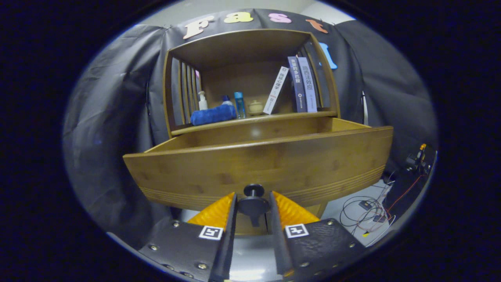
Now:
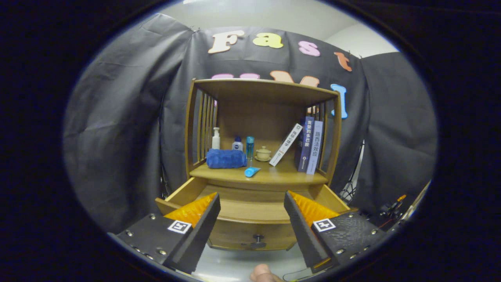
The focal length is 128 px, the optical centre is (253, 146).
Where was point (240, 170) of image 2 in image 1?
[230, 120]
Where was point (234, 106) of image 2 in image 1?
[216, 72]
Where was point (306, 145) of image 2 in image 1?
[297, 81]
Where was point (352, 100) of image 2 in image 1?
[337, 54]
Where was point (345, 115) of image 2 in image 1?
[334, 66]
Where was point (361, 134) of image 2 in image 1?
[357, 86]
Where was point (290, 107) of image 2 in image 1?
[272, 61]
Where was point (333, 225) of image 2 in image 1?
on the gripper
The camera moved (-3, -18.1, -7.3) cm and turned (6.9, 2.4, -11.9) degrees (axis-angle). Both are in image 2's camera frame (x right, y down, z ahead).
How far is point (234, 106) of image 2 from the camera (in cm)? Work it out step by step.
Same point in image 1: (216, 72)
Lens distortion: too large to triangulate
Depth by eye ≈ 73.4 cm
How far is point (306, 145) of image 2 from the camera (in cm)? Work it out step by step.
Same point in image 1: (297, 81)
Lens distortion: too large to triangulate
Depth by eye ≈ 51.3 cm
